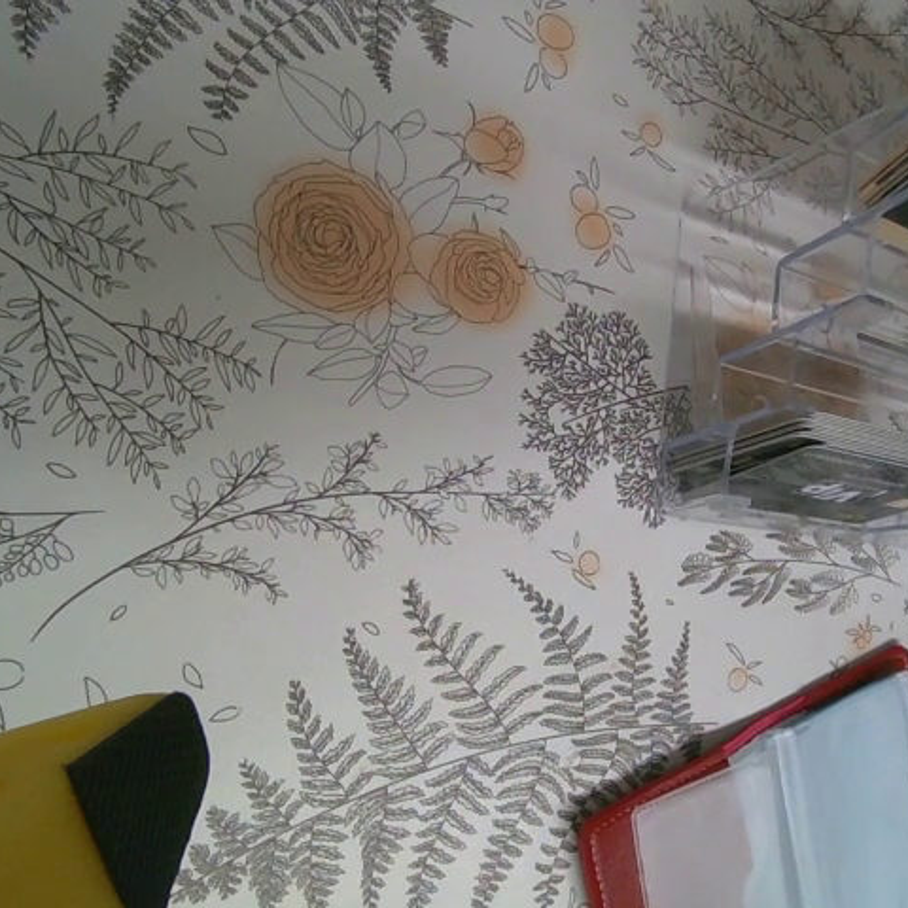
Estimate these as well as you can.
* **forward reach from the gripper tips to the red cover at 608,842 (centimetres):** 7.5
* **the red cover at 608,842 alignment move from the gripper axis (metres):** right 0.016, then down 0.125
